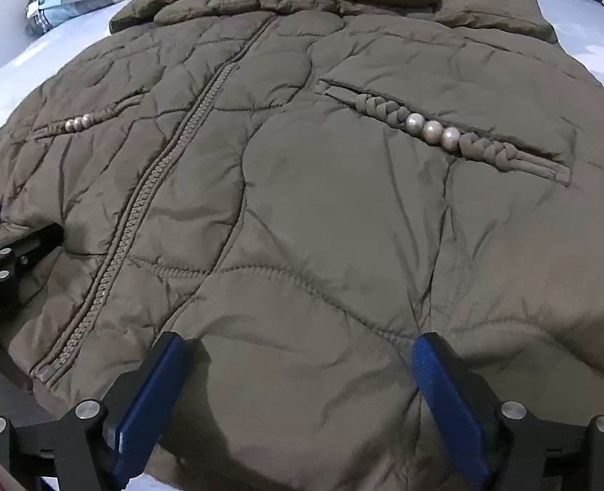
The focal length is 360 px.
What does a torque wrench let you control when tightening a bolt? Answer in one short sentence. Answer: It lets you control how much torque is applied to the bolt.
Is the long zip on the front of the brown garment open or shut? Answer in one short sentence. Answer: The zip is shut.
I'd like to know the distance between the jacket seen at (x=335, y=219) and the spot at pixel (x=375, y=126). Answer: about 5.5 centimeters
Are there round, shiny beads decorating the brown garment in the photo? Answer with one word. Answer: Yes
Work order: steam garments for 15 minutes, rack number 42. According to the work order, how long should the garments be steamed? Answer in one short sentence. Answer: The garments should be steamed for 15 minutes.
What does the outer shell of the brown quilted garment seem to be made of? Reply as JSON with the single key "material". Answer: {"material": "fabric"}
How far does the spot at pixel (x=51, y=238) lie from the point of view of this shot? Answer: about 15.5 centimeters
